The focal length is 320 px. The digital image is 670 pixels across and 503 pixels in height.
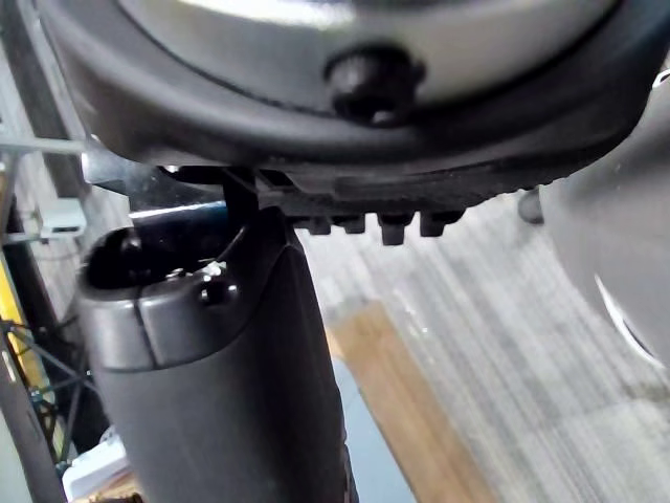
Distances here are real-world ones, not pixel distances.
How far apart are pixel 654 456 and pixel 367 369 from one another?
56.1cm

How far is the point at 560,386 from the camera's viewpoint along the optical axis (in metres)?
0.628

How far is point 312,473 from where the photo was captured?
71mm

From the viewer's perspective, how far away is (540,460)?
0.699 m

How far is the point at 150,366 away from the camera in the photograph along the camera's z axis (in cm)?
5.2

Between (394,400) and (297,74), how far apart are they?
0.722 meters

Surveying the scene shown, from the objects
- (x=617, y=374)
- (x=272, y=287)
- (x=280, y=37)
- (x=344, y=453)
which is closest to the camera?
(x=280, y=37)

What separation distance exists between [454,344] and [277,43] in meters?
0.762

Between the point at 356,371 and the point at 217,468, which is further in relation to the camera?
the point at 356,371

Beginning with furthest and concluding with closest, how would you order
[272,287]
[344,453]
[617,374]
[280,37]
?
[617,374] > [344,453] > [272,287] > [280,37]

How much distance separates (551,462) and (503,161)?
2.933 ft

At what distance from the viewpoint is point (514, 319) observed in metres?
0.634

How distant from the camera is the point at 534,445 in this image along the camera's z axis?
0.696 meters

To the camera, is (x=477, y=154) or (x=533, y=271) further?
(x=533, y=271)

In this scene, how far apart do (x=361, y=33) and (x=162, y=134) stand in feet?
0.112

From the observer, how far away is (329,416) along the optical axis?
0.079 meters

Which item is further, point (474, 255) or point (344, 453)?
point (474, 255)

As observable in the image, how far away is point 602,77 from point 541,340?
0.701m

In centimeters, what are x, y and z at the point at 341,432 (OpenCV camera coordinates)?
(0.0, 4.8, 8.7)

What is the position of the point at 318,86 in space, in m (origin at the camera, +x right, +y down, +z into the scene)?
(-0.003, -0.024, 0.045)

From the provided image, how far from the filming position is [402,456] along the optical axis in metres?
0.639

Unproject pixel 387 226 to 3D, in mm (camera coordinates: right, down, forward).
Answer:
(16, -10, 108)

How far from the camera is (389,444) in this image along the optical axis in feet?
2.060
